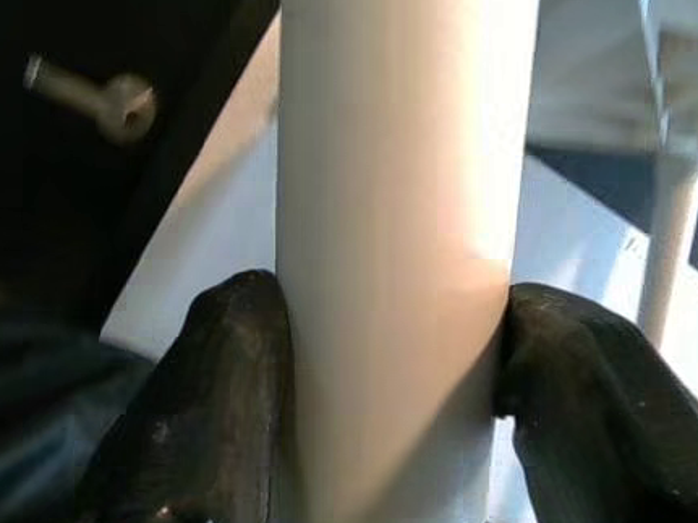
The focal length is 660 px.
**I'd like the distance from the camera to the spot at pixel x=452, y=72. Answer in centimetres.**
7.9

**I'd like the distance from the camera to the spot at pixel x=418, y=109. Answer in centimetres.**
7.9

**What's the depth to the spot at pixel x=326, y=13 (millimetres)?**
81

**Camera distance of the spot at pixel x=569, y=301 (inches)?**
3.4

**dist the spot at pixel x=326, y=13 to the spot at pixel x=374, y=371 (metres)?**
0.045

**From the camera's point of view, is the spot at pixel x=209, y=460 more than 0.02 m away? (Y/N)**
Y

